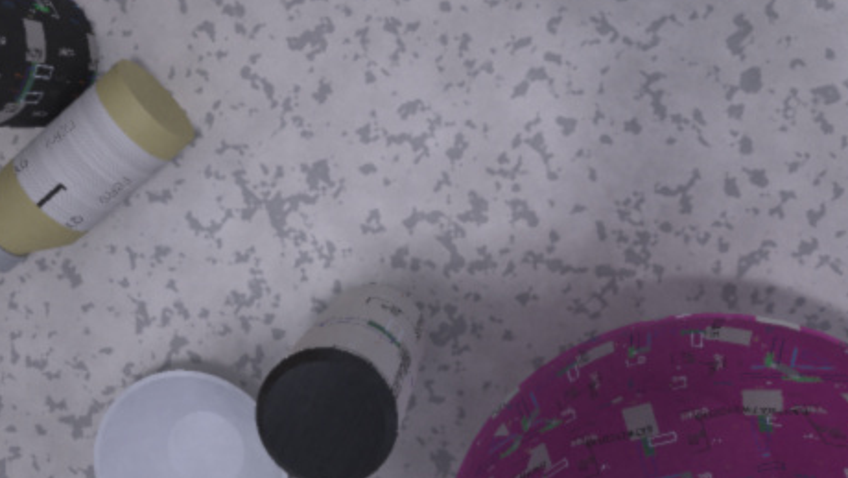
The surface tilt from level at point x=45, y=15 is 90 deg.
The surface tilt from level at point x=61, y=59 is 90 deg.
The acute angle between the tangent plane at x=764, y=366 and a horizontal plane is 52 deg.
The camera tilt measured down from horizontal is 81 deg.
